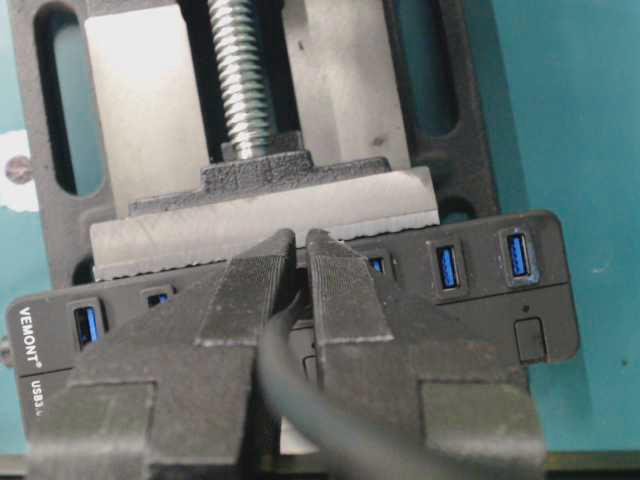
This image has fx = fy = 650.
The spot at <286, 197> has a depth from the camera of 17.4cm.
The spot at <518, 325> appears at a camera distance of 18.5cm.
Looking through the camera, the spot at <58, 51> is about 22.1cm away.
In this image, the depth of the spot at <317, 147> is roughly 18.5cm.
